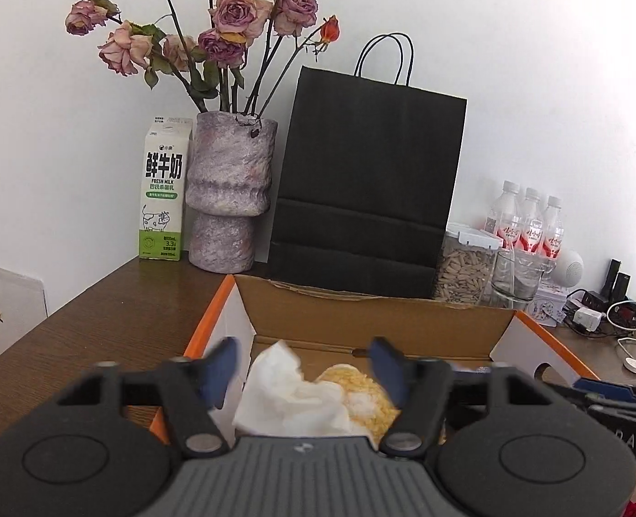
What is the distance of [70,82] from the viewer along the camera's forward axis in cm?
50.4

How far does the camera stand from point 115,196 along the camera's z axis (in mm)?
576

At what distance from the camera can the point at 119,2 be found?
45.9 centimetres

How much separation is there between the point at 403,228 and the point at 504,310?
7.64 inches

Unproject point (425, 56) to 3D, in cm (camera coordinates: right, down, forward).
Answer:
(19.6, -36.1, 51.2)

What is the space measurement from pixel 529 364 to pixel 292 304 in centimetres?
26.2

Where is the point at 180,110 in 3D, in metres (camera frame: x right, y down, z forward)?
(-0.244, -0.267, 0.536)

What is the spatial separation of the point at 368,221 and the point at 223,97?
272 millimetres

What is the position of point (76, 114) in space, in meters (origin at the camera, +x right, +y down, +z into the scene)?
(-0.492, -0.298, 0.525)

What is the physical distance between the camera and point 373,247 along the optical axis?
1.618 ft

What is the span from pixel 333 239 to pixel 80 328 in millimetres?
351

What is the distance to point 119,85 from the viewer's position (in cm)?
51.5

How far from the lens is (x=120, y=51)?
307 millimetres

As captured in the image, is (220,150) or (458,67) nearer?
(220,150)

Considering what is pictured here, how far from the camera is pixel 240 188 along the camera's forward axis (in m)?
0.464

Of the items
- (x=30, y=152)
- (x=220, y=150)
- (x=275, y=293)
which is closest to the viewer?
(x=275, y=293)

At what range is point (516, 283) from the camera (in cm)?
48.6

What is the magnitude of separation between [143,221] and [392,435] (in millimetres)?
526

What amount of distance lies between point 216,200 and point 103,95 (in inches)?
14.67

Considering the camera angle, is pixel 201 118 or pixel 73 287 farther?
pixel 73 287

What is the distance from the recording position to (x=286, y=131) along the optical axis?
542 millimetres

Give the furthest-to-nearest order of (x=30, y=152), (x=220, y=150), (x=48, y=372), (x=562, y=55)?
(x=30, y=152) → (x=562, y=55) → (x=220, y=150) → (x=48, y=372)

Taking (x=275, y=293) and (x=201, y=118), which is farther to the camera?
(x=201, y=118)
